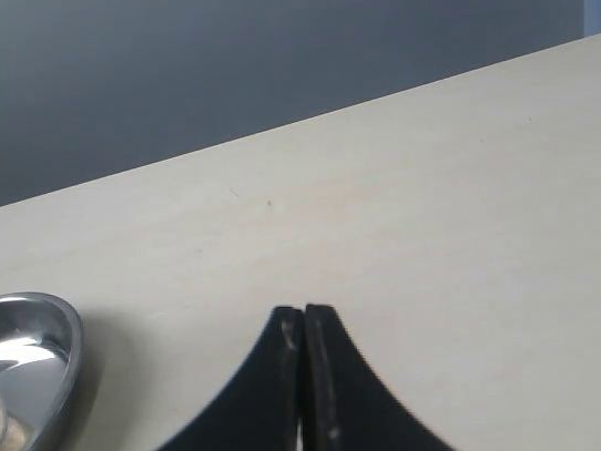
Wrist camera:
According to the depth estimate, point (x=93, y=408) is 368 mm from the camera.
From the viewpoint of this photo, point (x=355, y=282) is 392 mm away.
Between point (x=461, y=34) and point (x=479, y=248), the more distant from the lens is point (x=461, y=34).
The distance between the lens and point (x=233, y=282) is 433 mm.
